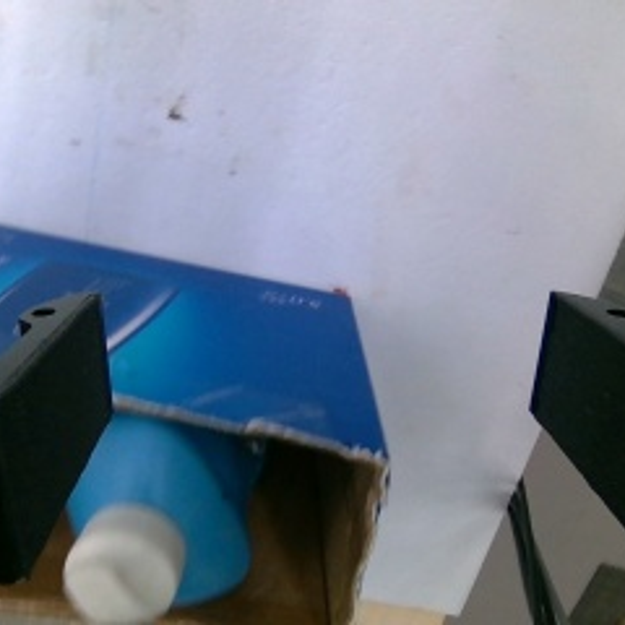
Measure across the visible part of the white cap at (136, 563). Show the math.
True size ≈ 3.2 cm
Edge pixels: (66, 563), (183, 563)
Size in the image = 183 - 66 = 117 px
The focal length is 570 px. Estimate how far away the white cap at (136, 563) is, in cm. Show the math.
Distance from the camera = focal length × true size / size in the image = 570 × 3.2 / 117 = 15.6 cm
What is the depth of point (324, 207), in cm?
32.1
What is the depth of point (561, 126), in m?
0.302
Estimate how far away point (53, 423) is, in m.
0.083
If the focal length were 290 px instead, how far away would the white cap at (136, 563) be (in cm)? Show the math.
Distance from the camera = focal length × true size / size in the image = 290 × 3.2 / 117 = 7.9 cm
